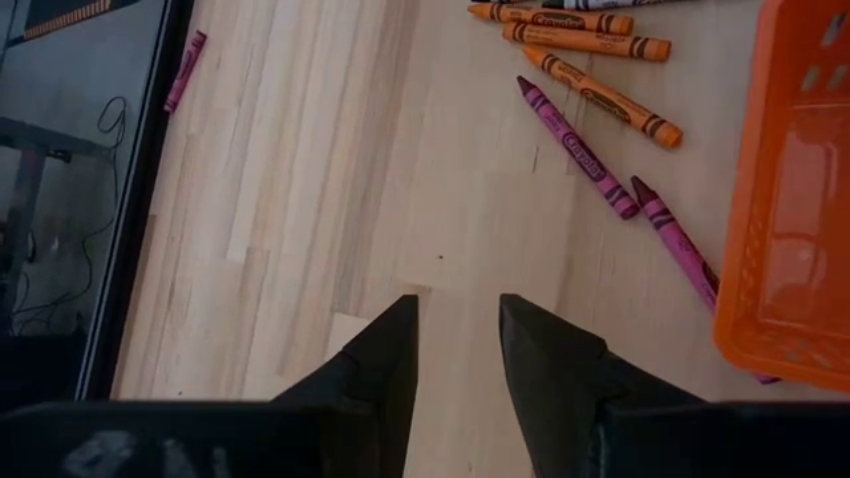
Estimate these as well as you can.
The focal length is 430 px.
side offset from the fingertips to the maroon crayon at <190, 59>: left: 23.3 centimeters
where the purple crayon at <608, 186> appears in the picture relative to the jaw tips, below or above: above
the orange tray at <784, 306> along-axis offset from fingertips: 4.3 centimeters
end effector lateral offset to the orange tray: right: 12.1 centimeters
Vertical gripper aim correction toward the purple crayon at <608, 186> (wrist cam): up
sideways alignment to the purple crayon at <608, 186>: right: 7.0 centimeters
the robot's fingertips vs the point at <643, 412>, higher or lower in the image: higher
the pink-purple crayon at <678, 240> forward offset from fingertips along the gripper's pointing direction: 6.8 centimeters
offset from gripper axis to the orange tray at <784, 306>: right: 12.1 centimeters / down: 2.0 centimeters
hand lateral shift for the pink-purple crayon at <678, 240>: right: 9.1 centimeters
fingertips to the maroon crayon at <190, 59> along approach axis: 33.6 centimeters
